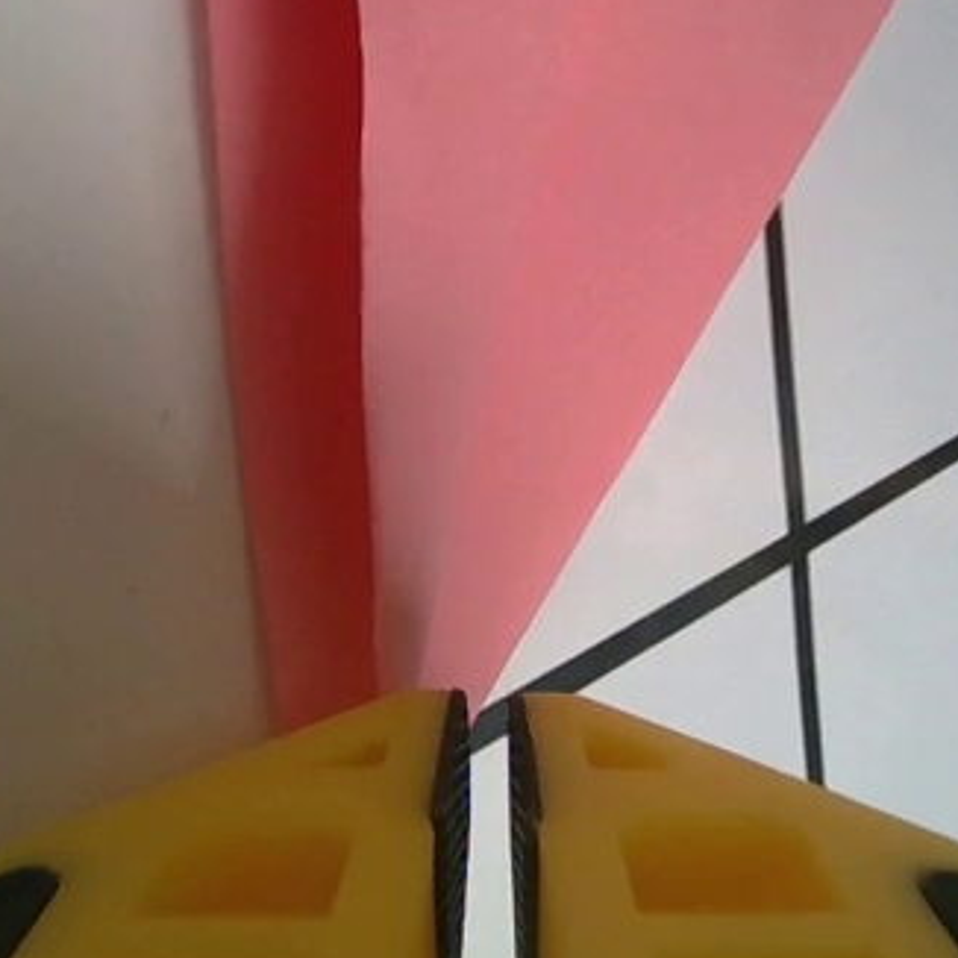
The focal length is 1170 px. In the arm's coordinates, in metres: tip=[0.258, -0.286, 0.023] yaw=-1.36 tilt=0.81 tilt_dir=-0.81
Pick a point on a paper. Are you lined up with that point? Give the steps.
Paper: at (568, 51)
Spot straight below the gripper: (384, 693)
Error right in the image ≈ 0.022 m
Error up in the image ≈ 0.059 m
Image right, in the arm's axes = (cos(yaw), sin(yaw)) = (cos(-1.36), sin(-1.36)) = (0.209, -0.978)
Image up, in the arm's axes = (-sin(yaw), cos(yaw)) = (0.978, 0.209)
Move = error right × image right + error up × image up = 0.022 × (0.209, -0.978) + 0.059 × (0.978, 0.209) = (0.062, -0.009) m
Target = tip + move = (0.258, -0.286) + (0.062, -0.009) = (0.320, -0.295) m
Distance to move = √(0.062² + (-0.009)²) = 0.063 m
Lined up (within 0.02 m)? 0.063 ≥ 0.02, so no
